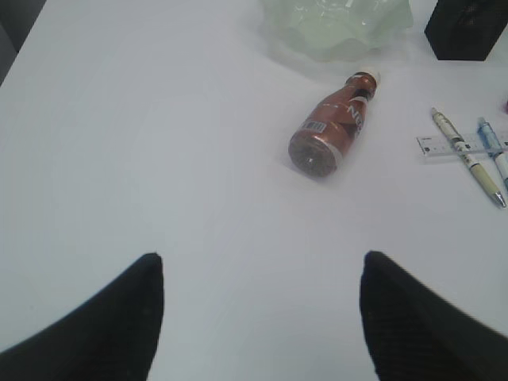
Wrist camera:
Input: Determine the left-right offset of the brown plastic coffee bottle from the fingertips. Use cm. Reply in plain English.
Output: The lateral shift required before the jaws line up with the brown plastic coffee bottle is 7cm right.
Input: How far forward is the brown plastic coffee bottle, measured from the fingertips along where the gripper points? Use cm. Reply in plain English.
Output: In the pointing direction, the distance still to close between the jaws and the brown plastic coffee bottle is 27cm.
